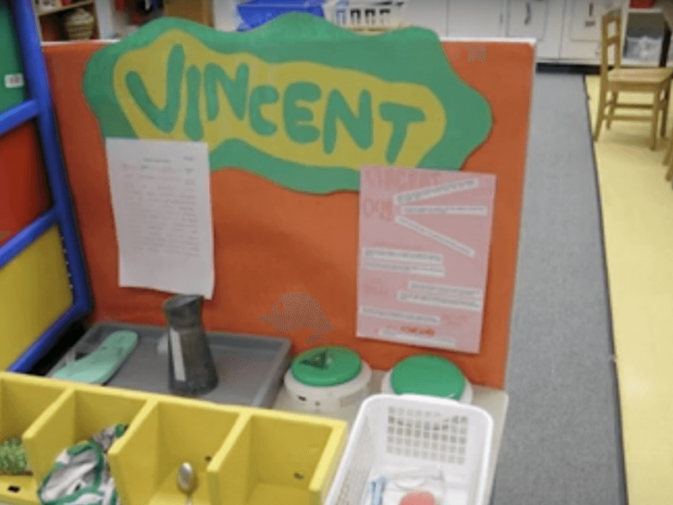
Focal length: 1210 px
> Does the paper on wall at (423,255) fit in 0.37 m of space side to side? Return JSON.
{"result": true}
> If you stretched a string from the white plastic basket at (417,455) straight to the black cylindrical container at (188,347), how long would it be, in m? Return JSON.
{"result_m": 0.4}
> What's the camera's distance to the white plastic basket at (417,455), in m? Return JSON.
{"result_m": 1.8}
